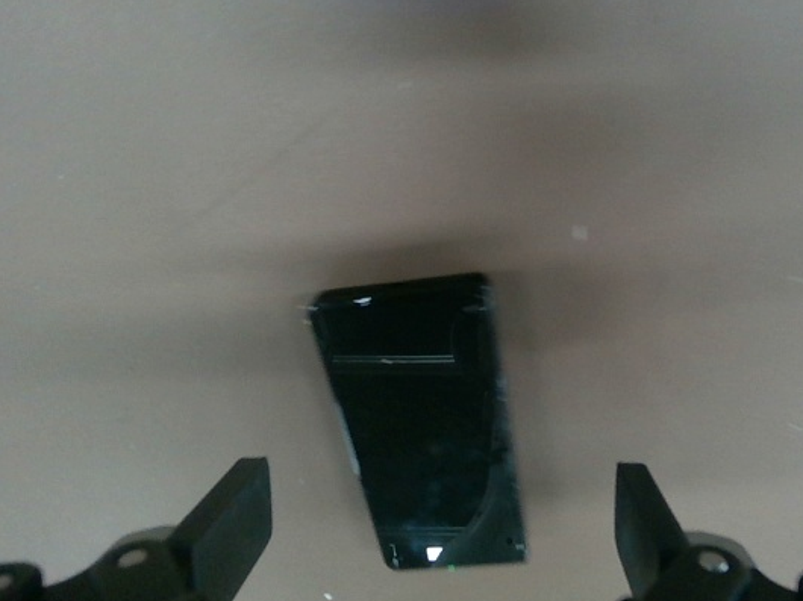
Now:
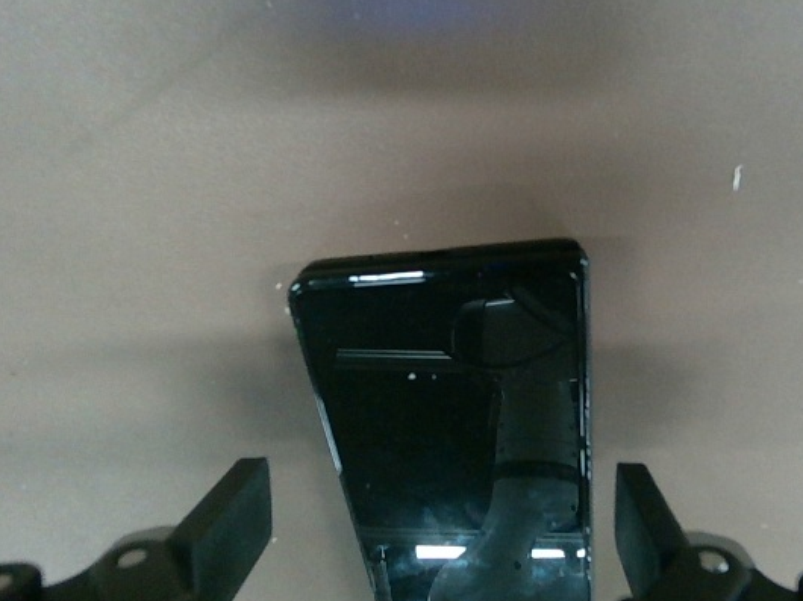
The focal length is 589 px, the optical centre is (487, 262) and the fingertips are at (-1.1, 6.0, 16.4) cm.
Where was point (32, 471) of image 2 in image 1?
[138, 436]
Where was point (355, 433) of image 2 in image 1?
[367, 426]
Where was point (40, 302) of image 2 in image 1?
[148, 322]
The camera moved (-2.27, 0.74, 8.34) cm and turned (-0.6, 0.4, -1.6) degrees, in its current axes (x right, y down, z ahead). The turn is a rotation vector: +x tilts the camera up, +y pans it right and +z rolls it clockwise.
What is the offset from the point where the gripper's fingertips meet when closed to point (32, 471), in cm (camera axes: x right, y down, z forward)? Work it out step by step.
Match in image 1: (138, 436)
Lens distortion: small
With the camera's turn undone = (138, 436) rotated by (0.6, -0.4, 1.6) degrees = (129, 420)
Shift in x = 129 − 32 = 97 px
Pixels from centre = 129 − 487 = -358 px
Depth = (focal length × move right − pixels from centre × move ahead) ÷ shift = (589 × (-2.27) − (-358) × 8.34) ÷ 97 = (-1337.03 − (-2985.72)) ÷ 97 = 1648.69 ÷ 97 = 17.0 cm
Right of the camera ≈ -13.3 cm
Down from the camera ≈ 6.1 cm
Offset = (right, down, depth) − fingertips = (-13.3, 6.1, 17.0) − (-1.1, 6.0, 16.4) = (-12.2, 0.1, 0.6) cm
Between the fingers? no
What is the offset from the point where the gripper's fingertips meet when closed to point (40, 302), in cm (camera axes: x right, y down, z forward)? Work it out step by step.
Match in image 1: (148, 322)
Lens distortion: small
With the camera's turn undone = (148, 322) rotated by (0.6, -0.4, 1.6) degrees = (141, 306)
Shift in x = 141 − 40 = 101 px
Pixels from centre = 141 − 487 = -346 px
Depth = (focal length × move right − pixels from centre × move ahead) ÷ shift = (589 × (-2.27) − (-346) × 8.34) ÷ 101 = (-1337.03 − (-2885.64)) ÷ 101 = 1548.61 ÷ 101 = 15.3 cm
Right of the camera ≈ -11.8 cm
Down from the camera ≈ 1.0 cm
Offset = (right, down, depth) − fingertips = (-11.8, 1.0, 15.3) − (-1.1, 6.0, 16.4) = (-10.7, -5.0, -1.1) cm
Between the fingers? no
